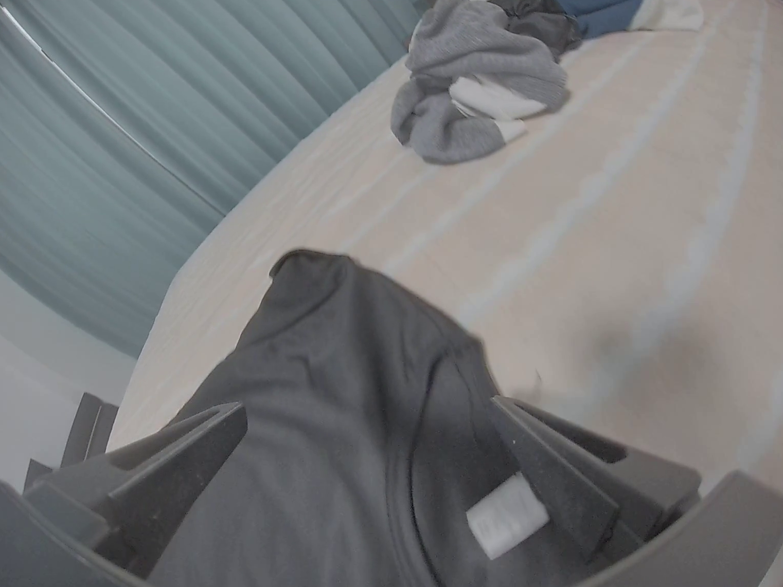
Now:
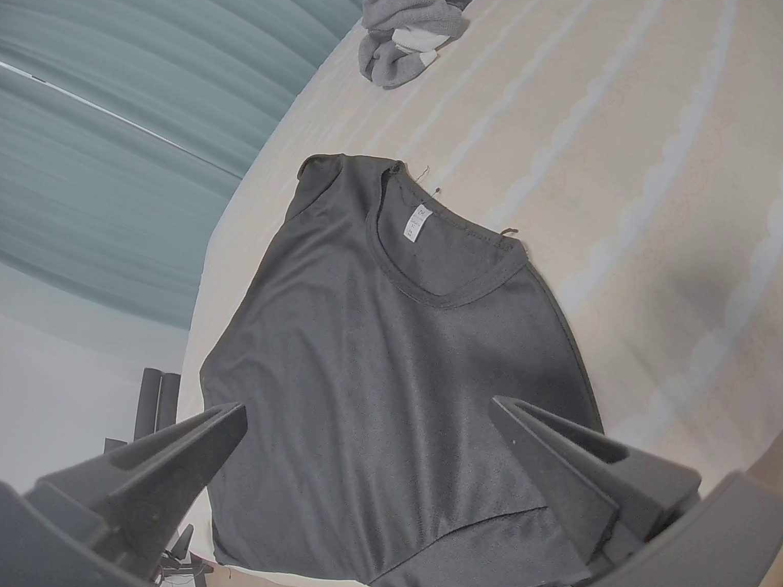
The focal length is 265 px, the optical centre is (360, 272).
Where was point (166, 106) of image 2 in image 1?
[161, 119]
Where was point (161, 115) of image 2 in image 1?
[154, 127]
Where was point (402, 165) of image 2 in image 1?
[478, 349]
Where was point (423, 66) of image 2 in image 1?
[501, 141]
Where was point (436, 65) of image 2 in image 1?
[523, 144]
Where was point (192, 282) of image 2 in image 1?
[150, 313]
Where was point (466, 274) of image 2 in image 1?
out of view
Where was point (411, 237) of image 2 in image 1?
[489, 552]
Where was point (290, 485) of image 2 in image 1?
out of view
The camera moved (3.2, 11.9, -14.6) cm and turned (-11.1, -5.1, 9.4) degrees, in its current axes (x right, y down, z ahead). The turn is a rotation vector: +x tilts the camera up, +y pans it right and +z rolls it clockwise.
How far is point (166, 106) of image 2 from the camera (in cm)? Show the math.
In image 1: (161, 119)
Lens distortion: too large to triangulate
Estimated depth ~ 110.1 cm
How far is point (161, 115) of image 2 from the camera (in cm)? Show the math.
In image 1: (154, 127)
Lens distortion: too large to triangulate
Estimated depth ~ 112.1 cm
